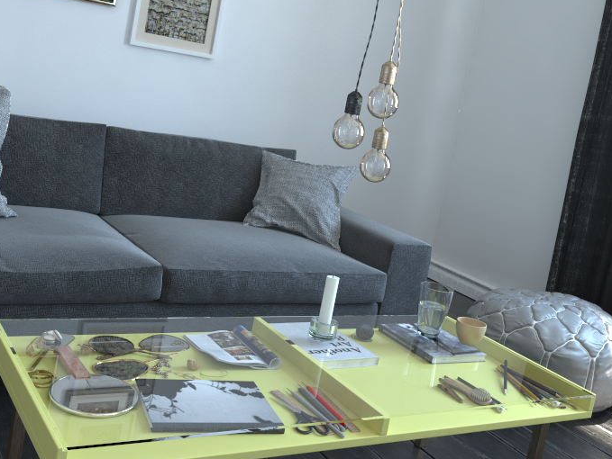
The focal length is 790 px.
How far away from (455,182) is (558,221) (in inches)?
31.5

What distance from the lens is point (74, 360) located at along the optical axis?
11.0 m

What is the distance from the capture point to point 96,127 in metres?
3.26

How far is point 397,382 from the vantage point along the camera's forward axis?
10.9m

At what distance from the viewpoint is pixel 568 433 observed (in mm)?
2901

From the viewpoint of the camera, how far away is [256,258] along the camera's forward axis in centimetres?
295

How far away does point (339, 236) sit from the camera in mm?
3503

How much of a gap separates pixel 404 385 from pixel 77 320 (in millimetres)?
4826

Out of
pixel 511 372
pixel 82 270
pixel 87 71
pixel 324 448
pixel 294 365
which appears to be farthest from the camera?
pixel 294 365

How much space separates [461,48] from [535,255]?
131cm

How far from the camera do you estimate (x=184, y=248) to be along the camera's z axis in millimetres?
2878

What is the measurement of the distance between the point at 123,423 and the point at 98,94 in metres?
7.88

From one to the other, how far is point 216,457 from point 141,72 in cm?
250

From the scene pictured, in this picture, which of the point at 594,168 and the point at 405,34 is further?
the point at 405,34

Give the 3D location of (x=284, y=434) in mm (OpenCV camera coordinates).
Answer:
(-44, 415, 1664)

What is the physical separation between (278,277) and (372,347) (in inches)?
336

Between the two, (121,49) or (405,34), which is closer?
(121,49)

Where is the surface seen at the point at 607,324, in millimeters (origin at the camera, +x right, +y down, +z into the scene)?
(1167, 366, 3112)

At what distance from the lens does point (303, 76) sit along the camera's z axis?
4118mm

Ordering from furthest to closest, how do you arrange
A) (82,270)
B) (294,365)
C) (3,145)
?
(294,365) → (3,145) → (82,270)

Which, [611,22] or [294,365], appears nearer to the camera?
[611,22]

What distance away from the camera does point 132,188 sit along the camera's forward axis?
131 inches

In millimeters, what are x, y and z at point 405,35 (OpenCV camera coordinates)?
(559, -1093, 4391)
